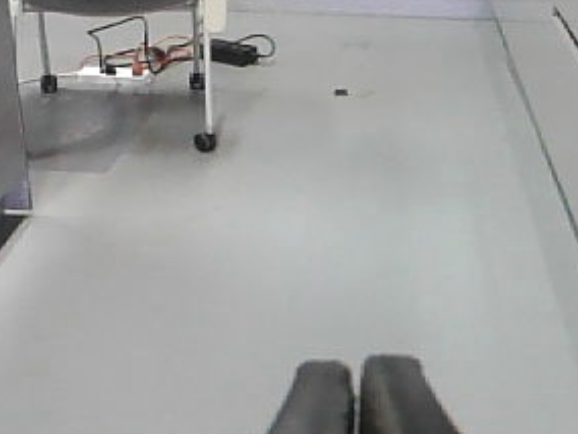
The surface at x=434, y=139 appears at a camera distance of 270.9 centimeters.
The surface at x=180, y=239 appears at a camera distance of 218.7 centimeters.
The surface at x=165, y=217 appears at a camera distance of 228.4 centimeters.
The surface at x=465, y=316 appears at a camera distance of 188.7 centimeters.
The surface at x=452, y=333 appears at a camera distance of 183.5 centimeters.
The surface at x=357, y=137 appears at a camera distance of 272.9 centimeters.
